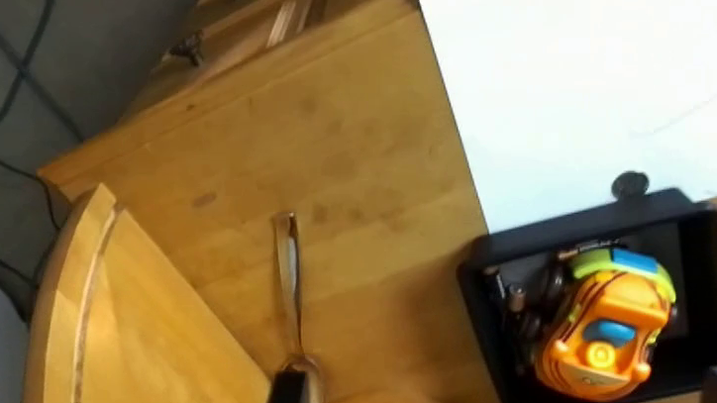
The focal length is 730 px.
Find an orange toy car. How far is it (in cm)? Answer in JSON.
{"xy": [617, 310], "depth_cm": 47.6}
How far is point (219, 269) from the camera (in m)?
0.572
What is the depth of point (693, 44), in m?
0.436
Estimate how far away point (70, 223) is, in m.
0.509
